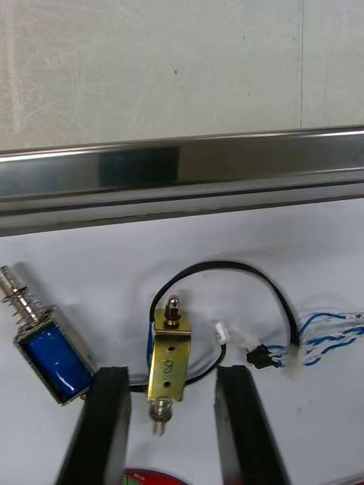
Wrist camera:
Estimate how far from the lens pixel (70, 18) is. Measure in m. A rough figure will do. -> ~0.09 m
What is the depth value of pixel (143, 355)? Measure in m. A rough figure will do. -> ~0.12 m
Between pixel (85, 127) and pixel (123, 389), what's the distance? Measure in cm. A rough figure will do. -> ~9 cm
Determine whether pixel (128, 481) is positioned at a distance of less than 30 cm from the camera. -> yes
